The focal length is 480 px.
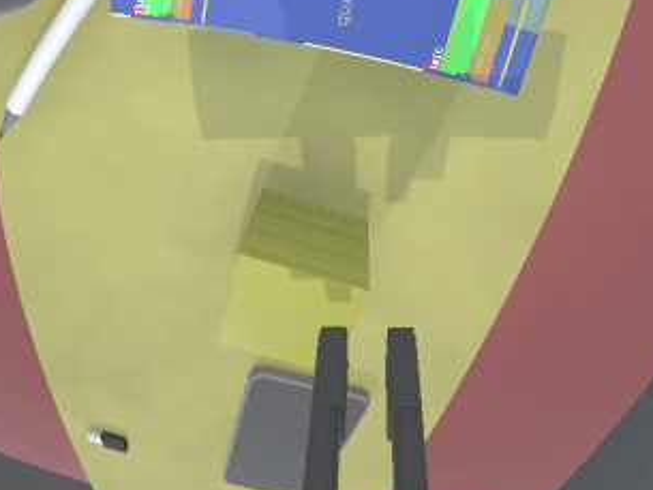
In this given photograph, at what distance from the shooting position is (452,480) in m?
0.328

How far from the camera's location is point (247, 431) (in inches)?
11.16

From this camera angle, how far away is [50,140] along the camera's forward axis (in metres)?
0.187

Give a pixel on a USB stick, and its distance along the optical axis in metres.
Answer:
(108, 439), 0.313 metres

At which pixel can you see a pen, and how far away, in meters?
(56, 39), 0.153 meters

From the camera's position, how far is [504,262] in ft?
0.687

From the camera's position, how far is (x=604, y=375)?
0.256m

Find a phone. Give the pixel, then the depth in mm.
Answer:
[279,431], 281 mm

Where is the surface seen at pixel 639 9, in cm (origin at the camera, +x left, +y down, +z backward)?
(-11.8, -8.9, -14.0)

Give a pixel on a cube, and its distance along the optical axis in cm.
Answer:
(296, 279), 16.2 cm

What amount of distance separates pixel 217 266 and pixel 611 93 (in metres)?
0.187

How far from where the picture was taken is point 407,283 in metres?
0.219

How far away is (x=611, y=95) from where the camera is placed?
0.528 feet

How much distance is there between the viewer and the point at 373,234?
0.205 m

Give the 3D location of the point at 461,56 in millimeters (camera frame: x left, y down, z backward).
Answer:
(-39, -55, -129)
